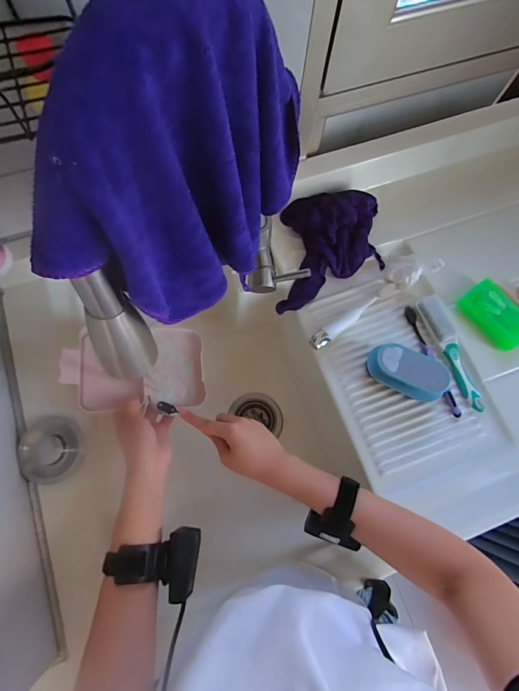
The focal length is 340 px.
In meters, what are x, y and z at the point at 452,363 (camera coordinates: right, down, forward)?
(0.299, 0.028, 0.533)

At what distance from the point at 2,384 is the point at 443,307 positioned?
65.7cm

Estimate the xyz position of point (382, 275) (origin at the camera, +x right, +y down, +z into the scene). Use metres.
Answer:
(0.210, -0.120, 0.587)

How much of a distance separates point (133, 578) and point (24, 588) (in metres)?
0.141

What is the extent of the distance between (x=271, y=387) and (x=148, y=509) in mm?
367

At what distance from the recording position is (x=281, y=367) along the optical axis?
70.0 cm

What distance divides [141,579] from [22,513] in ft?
0.605

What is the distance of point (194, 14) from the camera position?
0.517ft

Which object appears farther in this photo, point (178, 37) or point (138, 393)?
point (138, 393)

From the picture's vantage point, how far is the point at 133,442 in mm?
416

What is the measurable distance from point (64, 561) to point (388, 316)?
1.886 feet

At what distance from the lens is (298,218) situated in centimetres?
56.5

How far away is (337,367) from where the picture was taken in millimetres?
537

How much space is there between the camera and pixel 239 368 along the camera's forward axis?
2.440 ft

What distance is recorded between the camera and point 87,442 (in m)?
0.482

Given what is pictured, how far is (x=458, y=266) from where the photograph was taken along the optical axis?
637 mm

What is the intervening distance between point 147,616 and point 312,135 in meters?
0.660

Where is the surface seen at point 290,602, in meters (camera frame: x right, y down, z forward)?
(0.029, 0.237, 0.316)

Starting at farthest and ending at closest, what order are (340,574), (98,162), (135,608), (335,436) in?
(335,436), (340,574), (135,608), (98,162)

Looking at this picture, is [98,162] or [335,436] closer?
[98,162]

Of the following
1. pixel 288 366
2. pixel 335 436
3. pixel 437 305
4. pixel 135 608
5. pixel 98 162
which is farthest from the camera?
pixel 288 366

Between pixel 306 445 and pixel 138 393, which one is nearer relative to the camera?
pixel 138 393

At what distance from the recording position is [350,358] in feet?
1.787
